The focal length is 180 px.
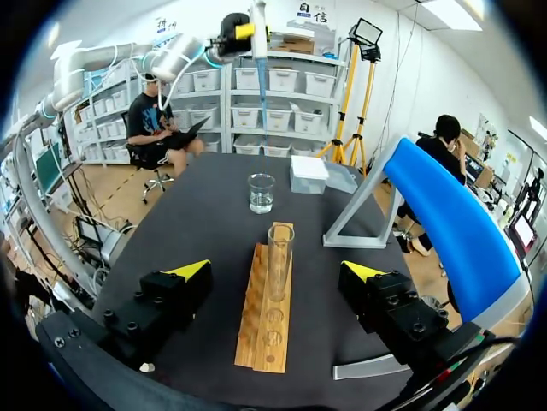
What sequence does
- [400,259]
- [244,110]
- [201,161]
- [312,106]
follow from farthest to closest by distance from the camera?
[312,106]
[244,110]
[201,161]
[400,259]

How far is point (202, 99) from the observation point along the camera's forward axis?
6.141 feet

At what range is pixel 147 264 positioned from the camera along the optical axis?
296 millimetres

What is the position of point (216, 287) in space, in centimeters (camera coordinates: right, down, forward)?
(-11.0, 15.9, 28.9)

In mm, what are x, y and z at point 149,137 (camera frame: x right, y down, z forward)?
(-1098, -538, 1199)

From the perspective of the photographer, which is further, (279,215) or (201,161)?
(201,161)

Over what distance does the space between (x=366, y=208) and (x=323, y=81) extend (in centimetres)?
146.5

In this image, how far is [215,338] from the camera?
211 millimetres

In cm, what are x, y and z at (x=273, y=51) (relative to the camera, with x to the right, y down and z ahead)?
(-2.8, -136.5, 125.2)

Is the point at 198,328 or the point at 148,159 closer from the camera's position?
the point at 198,328

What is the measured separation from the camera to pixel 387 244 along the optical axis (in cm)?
39.0

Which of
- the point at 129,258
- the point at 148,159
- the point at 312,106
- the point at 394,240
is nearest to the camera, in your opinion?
the point at 129,258

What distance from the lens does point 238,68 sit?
1.348 metres

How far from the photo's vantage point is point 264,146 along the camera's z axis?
1906 millimetres

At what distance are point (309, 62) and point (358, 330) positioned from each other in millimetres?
2280

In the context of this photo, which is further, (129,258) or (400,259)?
(400,259)

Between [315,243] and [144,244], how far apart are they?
0.405 m

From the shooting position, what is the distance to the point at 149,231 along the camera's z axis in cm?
36.6

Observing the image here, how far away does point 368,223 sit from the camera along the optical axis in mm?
450

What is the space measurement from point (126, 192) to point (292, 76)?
2.265m

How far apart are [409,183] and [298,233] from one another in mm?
274

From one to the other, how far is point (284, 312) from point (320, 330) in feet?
0.357

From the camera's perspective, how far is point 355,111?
196.3 cm
